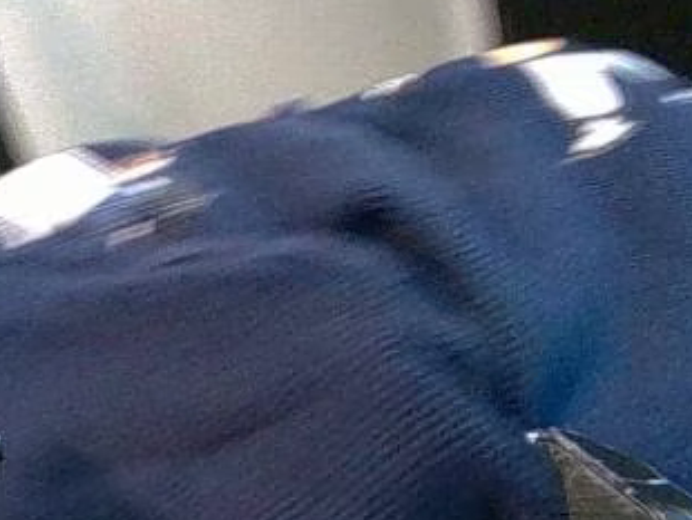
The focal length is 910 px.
[INFO] lens-to-navy garment near (x=226, y=469) distance (m): 0.108
[INFO] line length the navy garment near (x=226, y=469) to pixel (x=277, y=251) (m): 0.029
[INFO] point-to-point distance pixel (x=260, y=485)–pixel (x=563, y=405) (m): 0.042
[INFO] pixel (x=338, y=454) observed depth (m): 0.104
[INFO] pixel (x=188, y=273) or pixel (x=385, y=472) nearer camera: pixel (x=385, y=472)
[INFO] pixel (x=260, y=485) z-depth (m): 0.106
